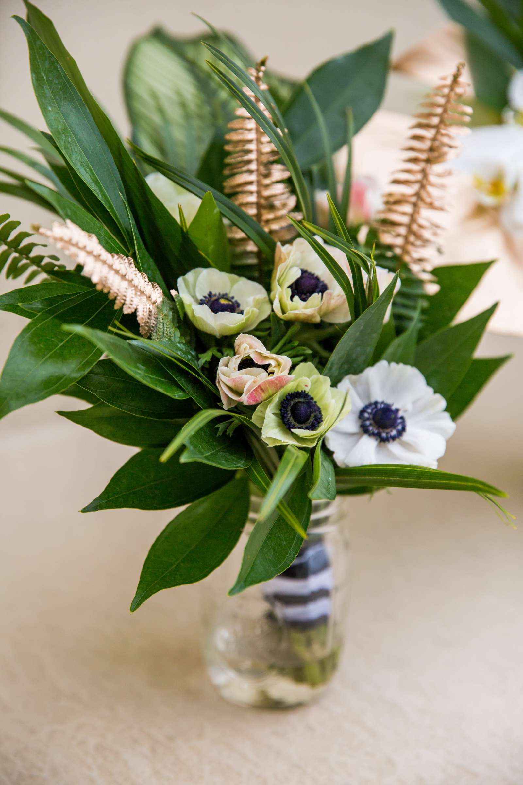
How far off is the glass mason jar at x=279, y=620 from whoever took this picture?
57.5cm

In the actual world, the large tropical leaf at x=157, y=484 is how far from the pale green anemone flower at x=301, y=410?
10.0cm

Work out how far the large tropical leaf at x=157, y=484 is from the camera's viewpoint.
48.8cm

